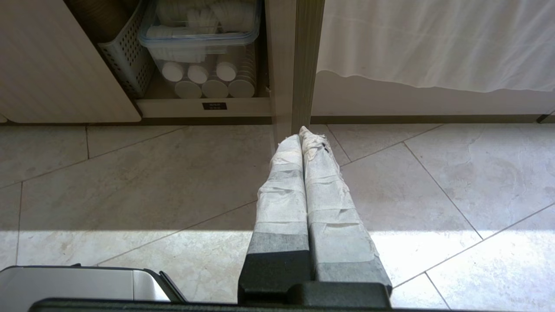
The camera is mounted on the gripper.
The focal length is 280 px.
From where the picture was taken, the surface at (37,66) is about 67.4 cm away.
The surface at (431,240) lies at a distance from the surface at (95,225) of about 88.2 cm.
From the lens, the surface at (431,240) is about 71.0 cm away.
